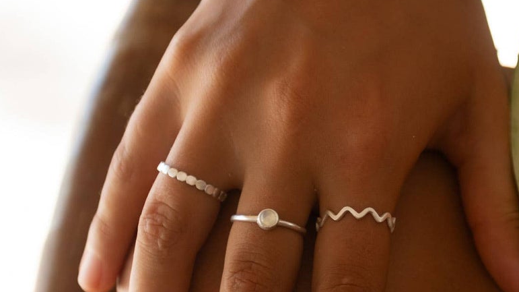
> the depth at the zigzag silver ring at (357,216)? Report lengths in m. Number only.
0.357
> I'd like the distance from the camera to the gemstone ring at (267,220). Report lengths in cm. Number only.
35.5
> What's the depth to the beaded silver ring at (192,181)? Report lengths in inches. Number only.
14.4
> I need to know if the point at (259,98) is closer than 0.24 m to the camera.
no
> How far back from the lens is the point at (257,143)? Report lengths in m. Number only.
0.365
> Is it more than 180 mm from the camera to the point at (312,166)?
yes
